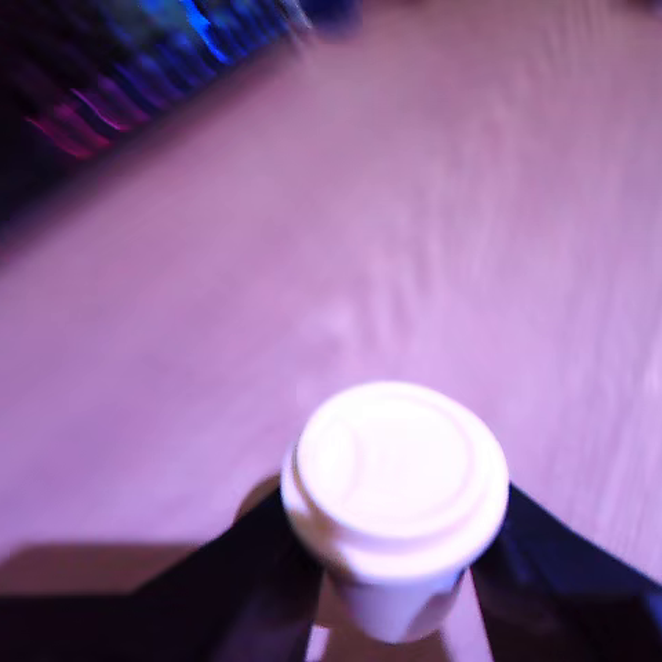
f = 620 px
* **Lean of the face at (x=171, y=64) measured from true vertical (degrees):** 41
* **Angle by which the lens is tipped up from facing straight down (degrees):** 38
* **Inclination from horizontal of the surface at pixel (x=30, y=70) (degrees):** 6
